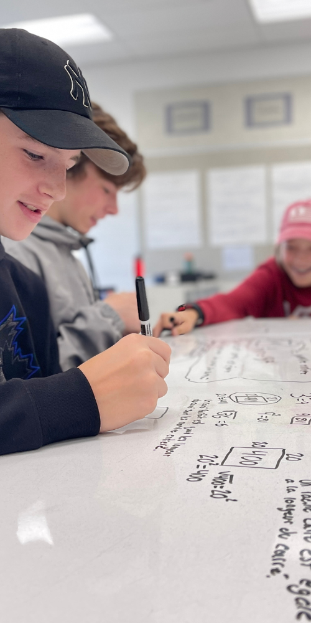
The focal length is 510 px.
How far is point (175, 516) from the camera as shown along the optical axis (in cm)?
37

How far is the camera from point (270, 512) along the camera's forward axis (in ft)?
1.19

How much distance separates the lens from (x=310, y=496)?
379 mm

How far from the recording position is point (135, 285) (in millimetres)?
673

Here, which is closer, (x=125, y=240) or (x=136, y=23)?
(x=136, y=23)

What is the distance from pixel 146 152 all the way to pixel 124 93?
42cm

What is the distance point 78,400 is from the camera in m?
0.54

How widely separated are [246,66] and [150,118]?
27.4 inches

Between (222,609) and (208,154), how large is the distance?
337 centimetres

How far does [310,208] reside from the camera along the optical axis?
1578 millimetres

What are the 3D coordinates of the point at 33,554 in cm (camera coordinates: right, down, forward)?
(-8, 16, 33)

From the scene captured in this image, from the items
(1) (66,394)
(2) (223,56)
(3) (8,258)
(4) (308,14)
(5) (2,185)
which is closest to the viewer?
(1) (66,394)

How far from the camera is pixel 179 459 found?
47 centimetres

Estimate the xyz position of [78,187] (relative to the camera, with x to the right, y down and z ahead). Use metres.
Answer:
(-0.19, -0.30, 1.23)

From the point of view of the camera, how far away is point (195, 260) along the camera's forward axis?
3.55 m

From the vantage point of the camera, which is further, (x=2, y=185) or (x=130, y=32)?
(x=130, y=32)

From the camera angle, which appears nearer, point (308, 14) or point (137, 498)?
point (137, 498)

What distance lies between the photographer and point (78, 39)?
3.04 m

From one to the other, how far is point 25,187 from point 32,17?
258cm

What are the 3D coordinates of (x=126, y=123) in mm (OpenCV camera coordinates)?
(-199, -1289, 3498)

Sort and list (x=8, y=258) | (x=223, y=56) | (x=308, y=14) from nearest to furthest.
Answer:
(x=8, y=258)
(x=308, y=14)
(x=223, y=56)

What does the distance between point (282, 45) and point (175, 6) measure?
0.88 m

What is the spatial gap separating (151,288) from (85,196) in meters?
1.78
